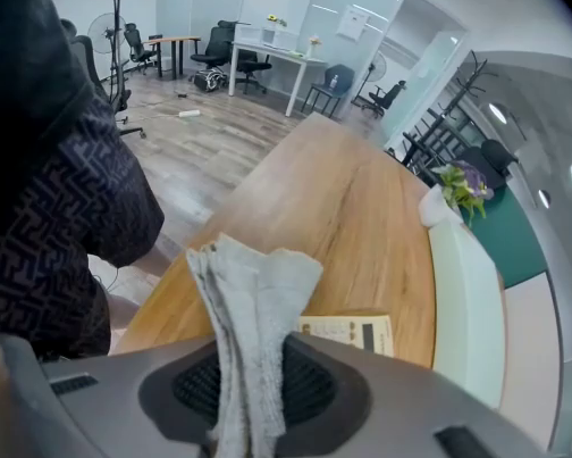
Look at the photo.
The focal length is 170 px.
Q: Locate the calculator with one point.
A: (351, 332)
